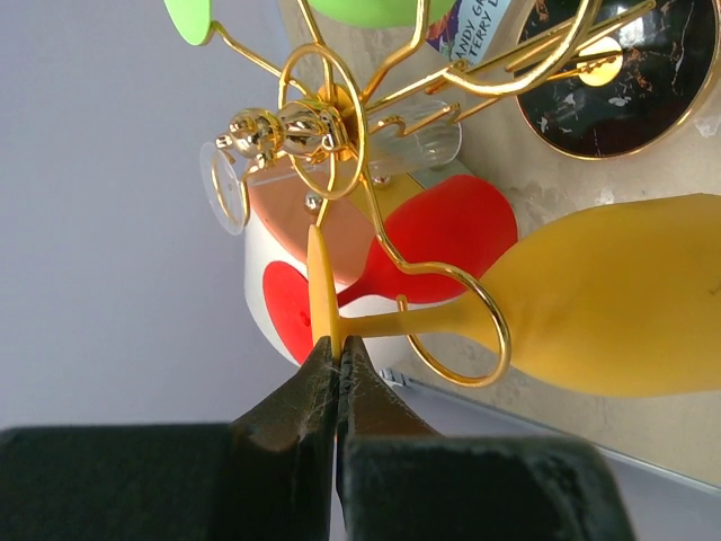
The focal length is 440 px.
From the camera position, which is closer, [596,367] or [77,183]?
[596,367]

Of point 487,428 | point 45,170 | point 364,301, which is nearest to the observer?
point 364,301

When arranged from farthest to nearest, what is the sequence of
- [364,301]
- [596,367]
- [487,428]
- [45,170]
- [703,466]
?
[487,428]
[45,170]
[703,466]
[364,301]
[596,367]

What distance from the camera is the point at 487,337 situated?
16.2 centimetres

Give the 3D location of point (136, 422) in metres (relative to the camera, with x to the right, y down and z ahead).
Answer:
(-0.320, 0.206, 0.605)

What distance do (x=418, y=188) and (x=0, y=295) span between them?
51.0cm

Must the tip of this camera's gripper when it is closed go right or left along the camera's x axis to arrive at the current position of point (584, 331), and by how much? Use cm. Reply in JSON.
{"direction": "right", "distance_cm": 8.2}

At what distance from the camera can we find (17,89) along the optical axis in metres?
0.516

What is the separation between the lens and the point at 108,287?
1.907 feet

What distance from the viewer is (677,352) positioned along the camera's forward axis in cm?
14.6

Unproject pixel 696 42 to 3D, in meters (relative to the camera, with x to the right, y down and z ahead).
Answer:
(0.225, -0.158, 0.295)

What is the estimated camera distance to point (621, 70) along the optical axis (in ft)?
1.097

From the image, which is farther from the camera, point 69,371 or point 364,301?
point 69,371

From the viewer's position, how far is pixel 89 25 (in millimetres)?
552

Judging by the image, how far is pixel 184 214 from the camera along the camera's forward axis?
2.065 ft

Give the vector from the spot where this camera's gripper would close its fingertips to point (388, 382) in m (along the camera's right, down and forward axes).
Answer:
(0.050, 0.184, 0.697)

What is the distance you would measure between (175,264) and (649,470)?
646 mm

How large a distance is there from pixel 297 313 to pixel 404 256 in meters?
0.080

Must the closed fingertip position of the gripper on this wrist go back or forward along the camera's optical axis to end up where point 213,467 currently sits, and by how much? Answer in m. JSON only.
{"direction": "back", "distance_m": 0.115}

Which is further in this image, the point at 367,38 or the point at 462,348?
the point at 462,348

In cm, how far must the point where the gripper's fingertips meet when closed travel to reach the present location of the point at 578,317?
8.1

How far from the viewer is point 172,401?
0.632 meters

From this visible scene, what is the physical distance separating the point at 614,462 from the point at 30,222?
2.474ft

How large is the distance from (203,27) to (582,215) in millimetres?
199

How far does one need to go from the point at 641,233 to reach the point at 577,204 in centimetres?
28.6

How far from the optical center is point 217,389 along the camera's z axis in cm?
66.9

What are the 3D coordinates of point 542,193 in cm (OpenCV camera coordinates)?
(17.9, -8.2, 44.3)
